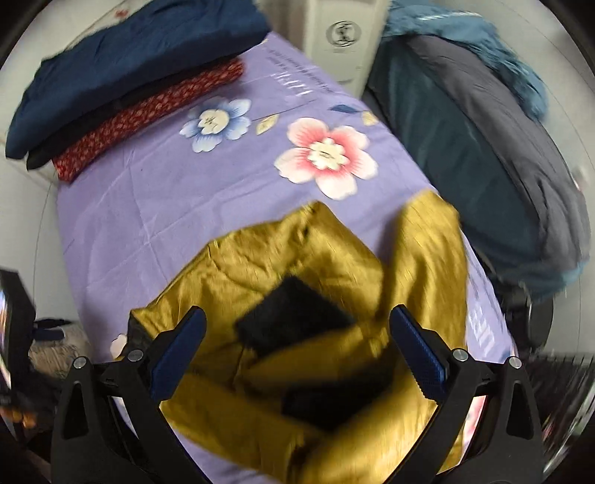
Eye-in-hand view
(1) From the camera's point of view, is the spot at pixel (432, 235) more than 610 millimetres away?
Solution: No
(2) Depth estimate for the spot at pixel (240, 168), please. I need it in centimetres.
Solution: 30.8 centimetres
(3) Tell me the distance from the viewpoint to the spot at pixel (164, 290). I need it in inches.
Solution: 10.2 inches
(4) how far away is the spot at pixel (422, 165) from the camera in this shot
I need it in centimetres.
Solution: 97.7 centimetres
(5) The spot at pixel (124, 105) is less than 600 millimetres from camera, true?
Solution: Yes
